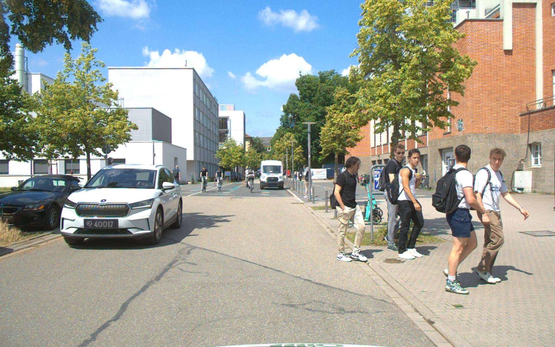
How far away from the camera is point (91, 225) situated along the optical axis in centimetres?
871

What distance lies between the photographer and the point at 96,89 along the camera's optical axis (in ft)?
97.3

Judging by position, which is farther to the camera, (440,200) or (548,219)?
(548,219)

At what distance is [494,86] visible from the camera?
25223 millimetres

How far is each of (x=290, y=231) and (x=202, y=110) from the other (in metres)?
68.3

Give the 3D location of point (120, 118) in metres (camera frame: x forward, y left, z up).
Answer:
(30.62, 10.62, 3.25)

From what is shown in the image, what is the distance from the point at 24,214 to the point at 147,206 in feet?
12.3

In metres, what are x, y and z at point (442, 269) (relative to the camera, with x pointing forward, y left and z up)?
(6.14, -2.11, -1.24)

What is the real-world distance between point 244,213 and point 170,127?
46560mm

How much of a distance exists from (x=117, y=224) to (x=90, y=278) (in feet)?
7.74

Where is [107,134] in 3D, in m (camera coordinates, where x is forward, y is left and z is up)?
(28.38, 10.64, 2.10)

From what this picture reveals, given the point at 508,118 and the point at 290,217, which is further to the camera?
the point at 508,118

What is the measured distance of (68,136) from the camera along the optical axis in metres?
26.9

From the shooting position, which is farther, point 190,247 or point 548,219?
point 548,219

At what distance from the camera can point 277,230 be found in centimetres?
1222

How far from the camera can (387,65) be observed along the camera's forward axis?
10728 mm

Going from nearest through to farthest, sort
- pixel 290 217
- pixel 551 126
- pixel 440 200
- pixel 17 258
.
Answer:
pixel 440 200 → pixel 17 258 → pixel 290 217 → pixel 551 126

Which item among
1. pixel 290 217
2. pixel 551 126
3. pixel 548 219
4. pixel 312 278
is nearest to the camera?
pixel 312 278

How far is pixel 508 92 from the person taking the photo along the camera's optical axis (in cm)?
2526

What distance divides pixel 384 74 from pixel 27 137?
2756cm

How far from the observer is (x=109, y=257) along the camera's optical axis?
843cm

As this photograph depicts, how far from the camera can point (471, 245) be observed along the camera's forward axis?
19.8 ft

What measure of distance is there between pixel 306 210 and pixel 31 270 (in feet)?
40.7
